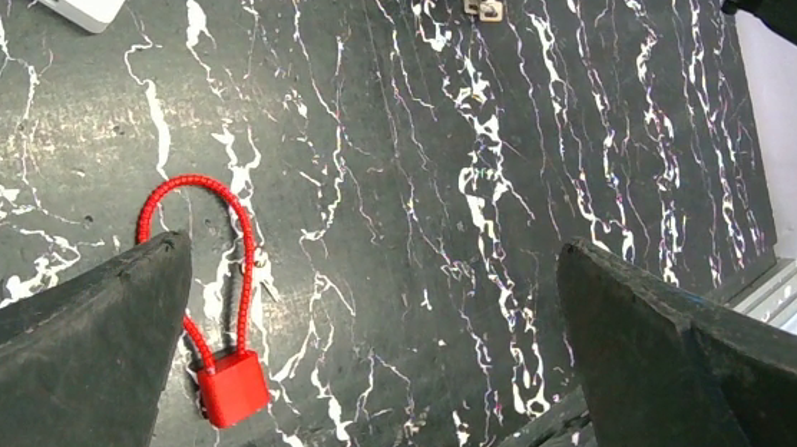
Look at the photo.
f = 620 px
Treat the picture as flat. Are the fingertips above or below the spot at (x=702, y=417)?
In the picture, the fingertips are above the spot at (x=702, y=417).

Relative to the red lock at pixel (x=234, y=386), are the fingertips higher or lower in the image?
The fingertips are higher in the image.

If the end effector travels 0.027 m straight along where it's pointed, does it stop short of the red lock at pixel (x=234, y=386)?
Yes.

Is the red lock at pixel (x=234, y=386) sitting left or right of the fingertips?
Confirmed: left.

